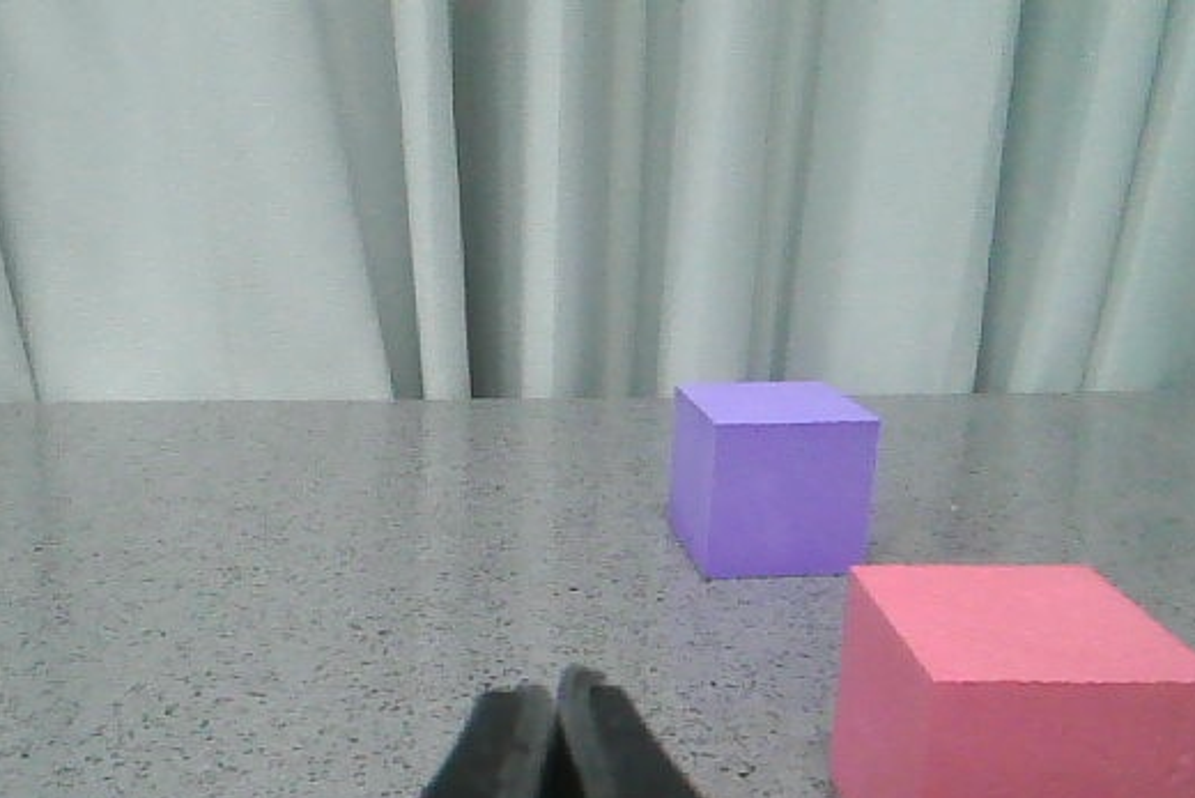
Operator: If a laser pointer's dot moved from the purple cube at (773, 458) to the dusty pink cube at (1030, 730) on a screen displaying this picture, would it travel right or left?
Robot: Right
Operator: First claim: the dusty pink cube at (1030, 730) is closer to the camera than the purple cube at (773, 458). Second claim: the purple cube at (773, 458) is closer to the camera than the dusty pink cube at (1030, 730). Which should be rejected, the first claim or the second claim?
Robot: The second claim
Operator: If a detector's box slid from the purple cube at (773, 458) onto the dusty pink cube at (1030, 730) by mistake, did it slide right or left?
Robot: Right
